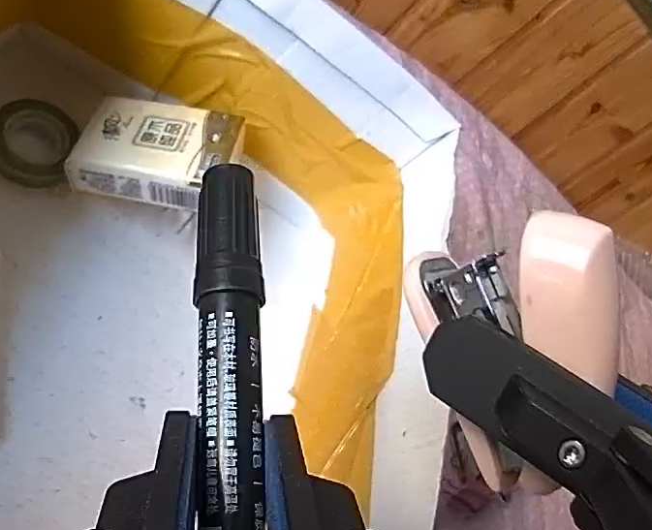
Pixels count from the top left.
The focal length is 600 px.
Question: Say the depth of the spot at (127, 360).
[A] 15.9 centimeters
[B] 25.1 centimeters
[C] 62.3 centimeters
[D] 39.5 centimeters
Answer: B

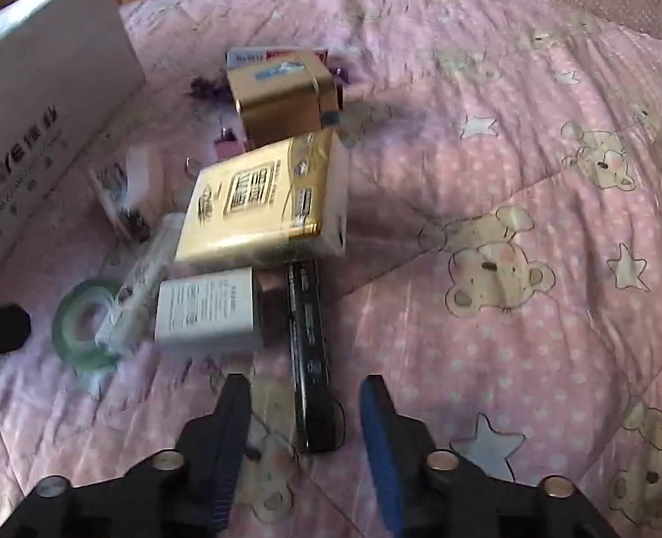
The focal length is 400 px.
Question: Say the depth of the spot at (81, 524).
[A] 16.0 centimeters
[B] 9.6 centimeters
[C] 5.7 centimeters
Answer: C

